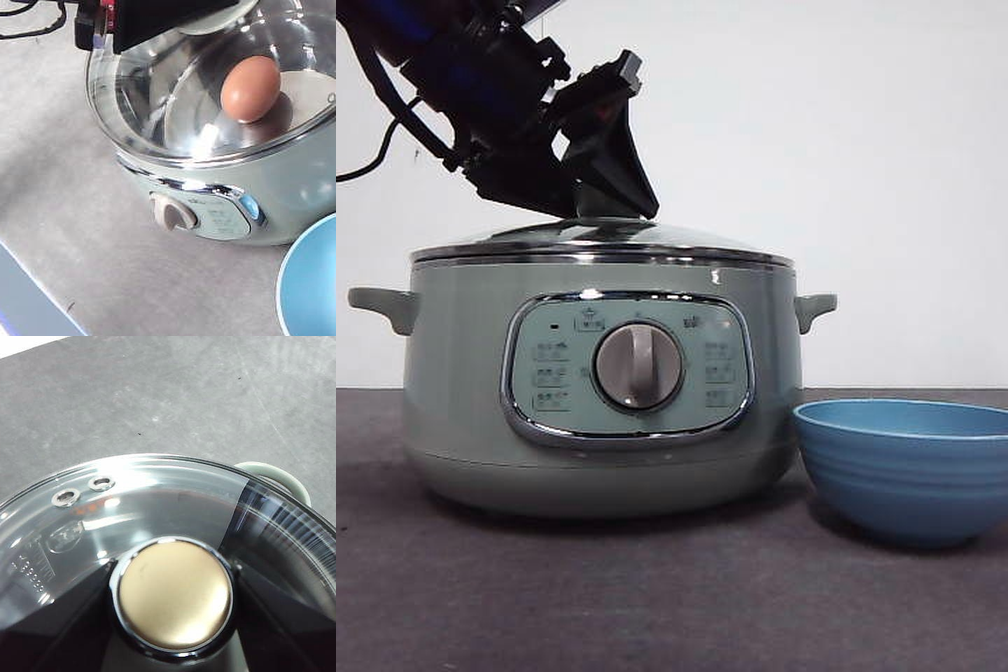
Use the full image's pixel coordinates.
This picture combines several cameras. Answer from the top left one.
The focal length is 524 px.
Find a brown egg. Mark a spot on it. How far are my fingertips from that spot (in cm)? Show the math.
Where the fingertips would meet: pixel (167, 284), depth ~ 13.4 cm
Brown egg: pixel (251, 86), depth ~ 40.4 cm
Forward = object depth - fingertip depth = 40.4 - 13.4 = 27.0 cm
Right of the fingertips ~ 6.4 cm
Down from the fingertips ~ -10.0 cm
Straight-line distance = sqrt(forward**2 + right**2 + down**2) = sqrt(27.0**2 + 6.4**2 + (-10.0)**2) = 29.5 cm
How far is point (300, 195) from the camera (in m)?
0.341
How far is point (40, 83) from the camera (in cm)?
67.6
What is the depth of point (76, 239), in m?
0.515
